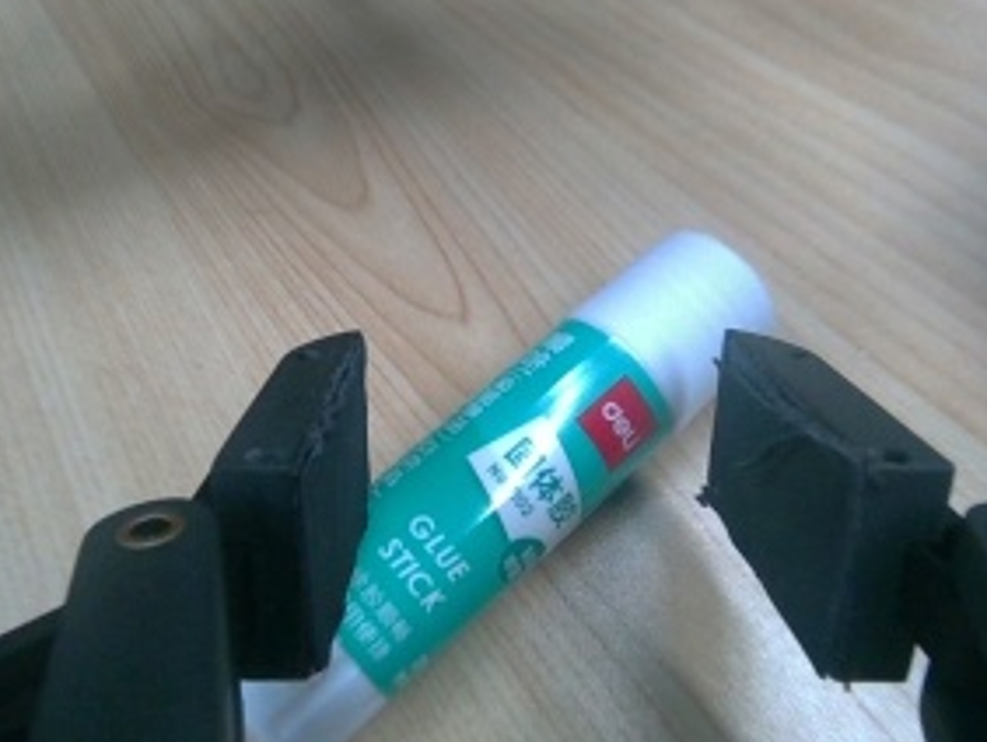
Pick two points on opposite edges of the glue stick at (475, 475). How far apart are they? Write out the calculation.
Actual size ≈ 2.3 cm
Endpoints: (434, 431), (547, 552)
Size in the image = √((547 - 434)² + (552 - 431)²) = 166 px
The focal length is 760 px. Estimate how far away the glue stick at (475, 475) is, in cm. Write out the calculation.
Depth = focal length · actual size / size in the image = 760 · 2.3 / 166 = 10.5 cm
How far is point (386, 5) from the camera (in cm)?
20.9
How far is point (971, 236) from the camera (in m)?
0.146
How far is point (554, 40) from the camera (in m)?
0.192
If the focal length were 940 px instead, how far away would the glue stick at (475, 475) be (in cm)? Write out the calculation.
Depth = focal length · actual size / size in the image = 940 · 2.3 / 166 = 13.0 cm
